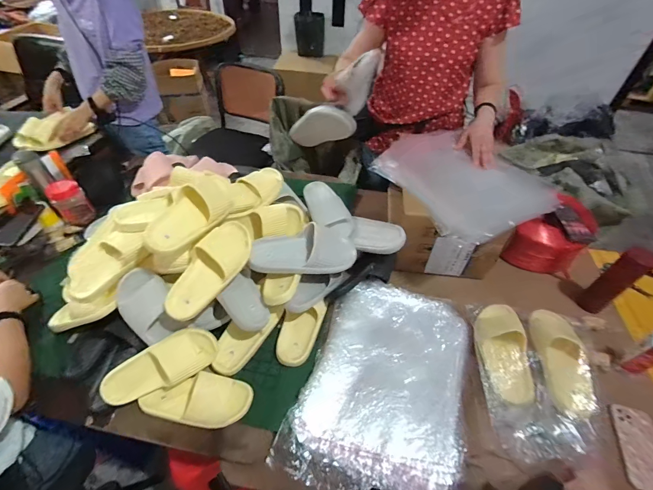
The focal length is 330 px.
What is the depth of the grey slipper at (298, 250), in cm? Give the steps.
Edge pixels: (251, 250), (355, 248)
Real span across the line of sight ~ 27.0 cm
Span in pixels = sqrt((355 - 251)**2 + (250 - 248)**2) = 104 px
Distance from the camera = focal length * real span / span in pixels = 330 * 27.0 / 104 = 85.7 cm
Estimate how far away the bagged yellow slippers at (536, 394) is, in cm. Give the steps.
Edge pixels: (503, 304), (539, 463)
Real span across the line of sight ~ 36.4 cm
Span in pixels = sqrt((539 - 503)**2 + (463 - 304)**2) = 163 px
Distance from the camera = focal length * real span / span in pixels = 330 * 36.4 / 163 = 73.7 cm
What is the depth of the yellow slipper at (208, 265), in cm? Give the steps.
Edge pixels: (247, 227), (166, 313)
Real span across the line of sight ~ 26.3 cm
Span in pixels = sqrt((247 - 166)**2 + (313 - 227)**2) = 118 px
Distance from the camera = focal length * real span / span in pixels = 330 * 26.3 / 118 = 73.6 cm
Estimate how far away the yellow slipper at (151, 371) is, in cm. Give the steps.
Edge pixels: (102, 400), (215, 337)
Real span across the line of sight ~ 29.3 cm
Span in pixels = sqrt((215 - 102)**2 + (400 - 337)**2) = 129 px
Distance from the camera = focal length * real span / span in pixels = 330 * 29.3 / 129 = 75.0 cm
